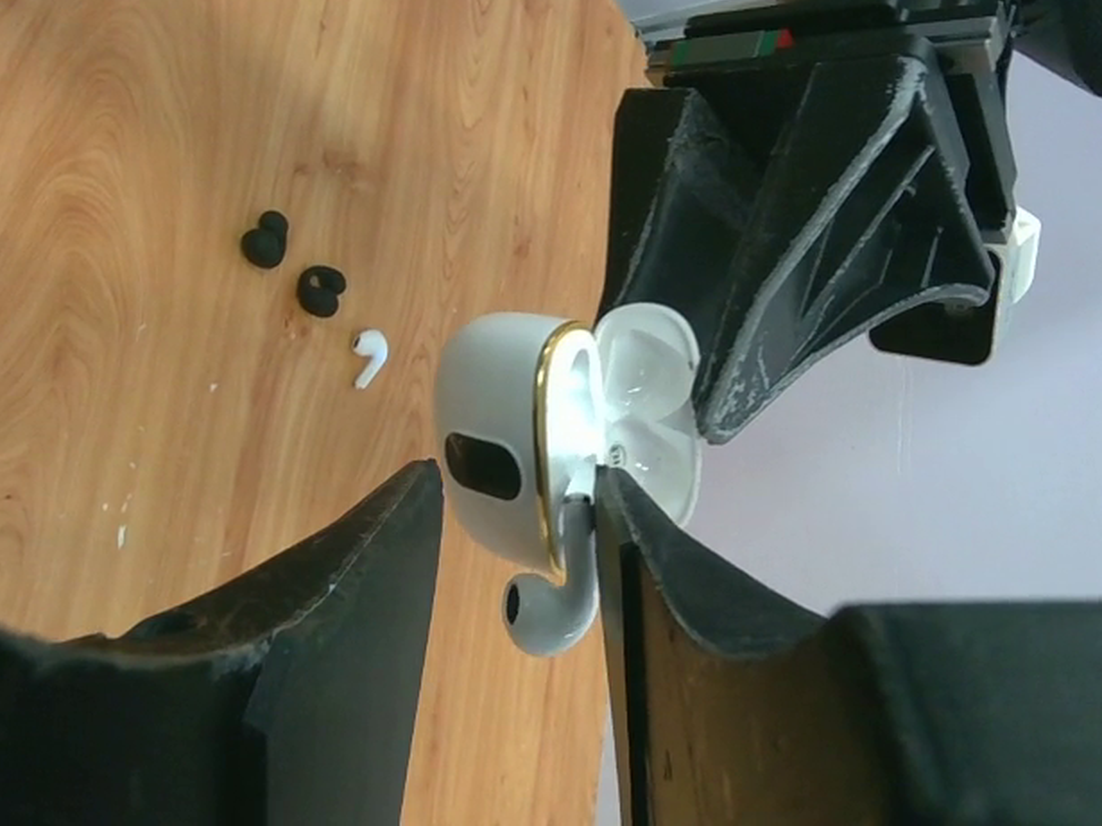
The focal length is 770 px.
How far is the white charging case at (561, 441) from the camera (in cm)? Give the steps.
Real size ≈ 5.1 cm
Edges: (439, 450), (695, 433)
Size in pixels = √((695 - 439)² + (450 - 433)²) = 257 px
Distance from the camera = focal length · real size / size in pixels = 770 · 5.1 / 257 = 15.3 cm
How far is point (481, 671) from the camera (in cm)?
50.9
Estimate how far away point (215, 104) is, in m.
0.329
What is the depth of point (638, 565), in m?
0.098
